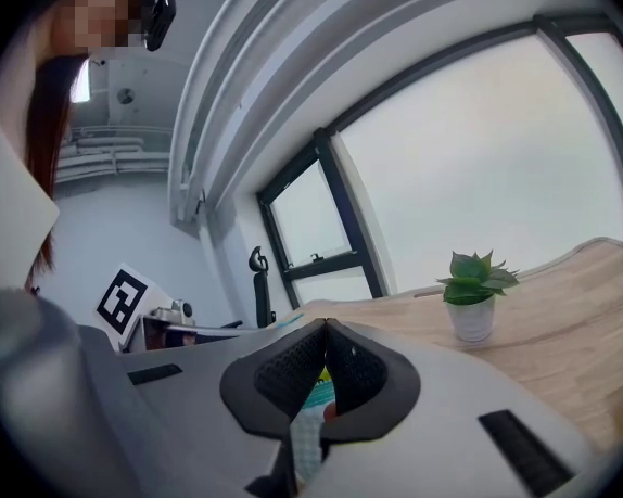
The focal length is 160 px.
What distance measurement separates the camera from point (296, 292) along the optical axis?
5.086ft

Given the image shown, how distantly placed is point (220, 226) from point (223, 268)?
1.676 feet

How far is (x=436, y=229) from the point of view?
704 mm

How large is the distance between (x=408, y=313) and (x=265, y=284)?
0.800 meters

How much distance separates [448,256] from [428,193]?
1.143 ft

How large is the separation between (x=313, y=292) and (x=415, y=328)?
108.8 cm

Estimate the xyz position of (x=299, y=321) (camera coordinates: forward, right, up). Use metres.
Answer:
(0.712, -0.059, -0.329)

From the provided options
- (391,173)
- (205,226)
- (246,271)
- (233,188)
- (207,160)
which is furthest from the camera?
(205,226)

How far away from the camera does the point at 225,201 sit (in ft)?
5.381

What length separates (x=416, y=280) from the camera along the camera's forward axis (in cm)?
83.4

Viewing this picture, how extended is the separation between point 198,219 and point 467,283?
2.289 m

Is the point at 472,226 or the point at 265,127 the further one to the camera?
the point at 265,127

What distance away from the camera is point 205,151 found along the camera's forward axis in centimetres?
99.7

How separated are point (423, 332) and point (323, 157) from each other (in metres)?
1.046

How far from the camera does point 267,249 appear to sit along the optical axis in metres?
1.532

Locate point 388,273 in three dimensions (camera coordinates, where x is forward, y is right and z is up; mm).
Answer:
(946, 472, -159)

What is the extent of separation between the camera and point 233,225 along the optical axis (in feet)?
5.094

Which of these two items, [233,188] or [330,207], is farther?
[233,188]

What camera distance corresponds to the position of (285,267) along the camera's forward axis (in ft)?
5.127

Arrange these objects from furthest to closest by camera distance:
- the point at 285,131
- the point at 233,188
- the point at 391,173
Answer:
the point at 233,188
the point at 285,131
the point at 391,173

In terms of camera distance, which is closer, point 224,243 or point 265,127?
point 265,127

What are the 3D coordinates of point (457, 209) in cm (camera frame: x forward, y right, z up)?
(61.1, 71.1, 18.7)

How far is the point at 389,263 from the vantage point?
93.1 cm
